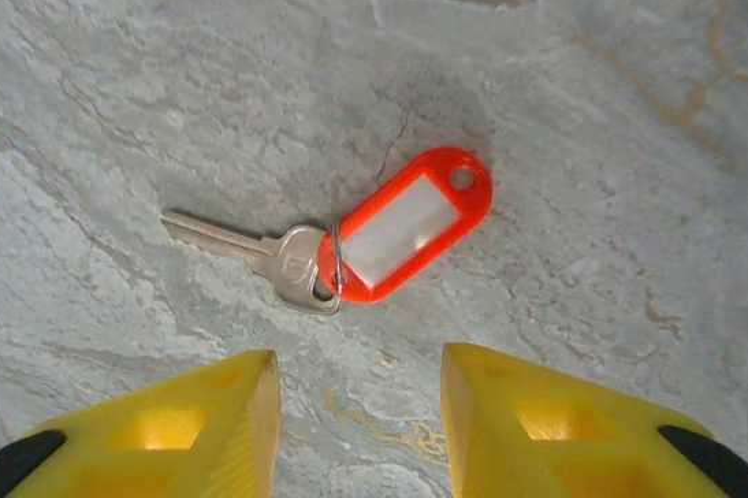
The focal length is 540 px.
Sorting the silver key at (285,259) and the red-tagged key at (436,200) by pixel x in descending order, which comes first, the red-tagged key at (436,200) or the silver key at (285,259)?
Answer: The red-tagged key
From the camera's view, would pushing the red-tagged key at (436,200) on its right side make it slide toward the silver key at (285,259)?
Answer: Yes
